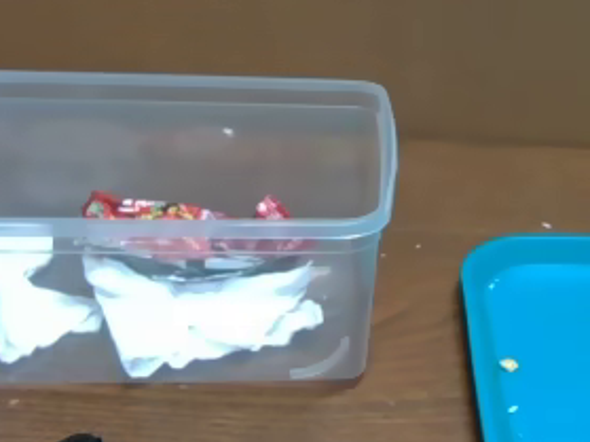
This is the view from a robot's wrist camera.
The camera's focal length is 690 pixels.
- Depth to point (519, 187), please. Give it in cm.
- Looks like 51.2 cm.
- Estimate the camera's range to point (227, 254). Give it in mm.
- It's about 298 mm away.
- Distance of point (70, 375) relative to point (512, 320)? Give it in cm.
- Best guess: 22.8 cm.
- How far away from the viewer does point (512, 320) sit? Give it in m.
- About 0.369 m from the camera.
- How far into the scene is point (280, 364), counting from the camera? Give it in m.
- Roughly 0.346 m from the viewpoint.
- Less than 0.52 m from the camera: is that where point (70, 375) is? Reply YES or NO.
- YES
